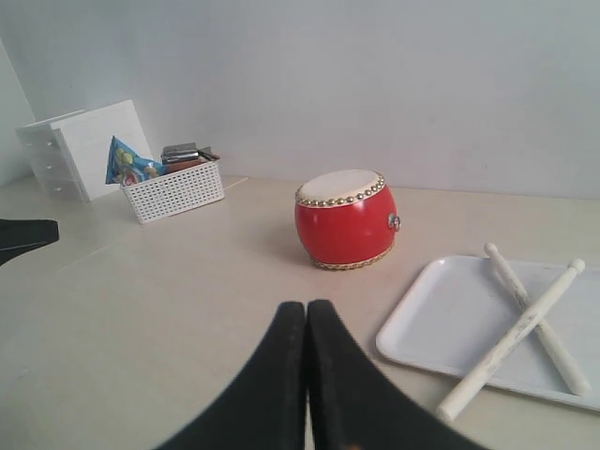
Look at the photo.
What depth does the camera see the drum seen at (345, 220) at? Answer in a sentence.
The picture puts the drum seen at (345, 220) at a depth of 0.58 meters.

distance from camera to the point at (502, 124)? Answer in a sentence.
As far as I can tell, the point at (502, 124) is 0.68 meters from the camera.

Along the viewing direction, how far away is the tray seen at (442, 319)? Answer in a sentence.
From the viewpoint of this photo, the tray seen at (442, 319) is 0.48 meters away.

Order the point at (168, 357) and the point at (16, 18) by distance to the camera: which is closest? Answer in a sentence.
Of the point at (168, 357) and the point at (16, 18), the shallower in depth is the point at (168, 357).

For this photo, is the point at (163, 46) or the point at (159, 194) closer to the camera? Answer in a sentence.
In this photo, of the point at (163, 46) and the point at (159, 194), the one closer to the camera is the point at (159, 194).

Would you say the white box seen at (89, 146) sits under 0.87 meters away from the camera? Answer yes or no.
no

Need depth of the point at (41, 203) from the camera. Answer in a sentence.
The point at (41, 203) is at a depth of 1.43 meters.

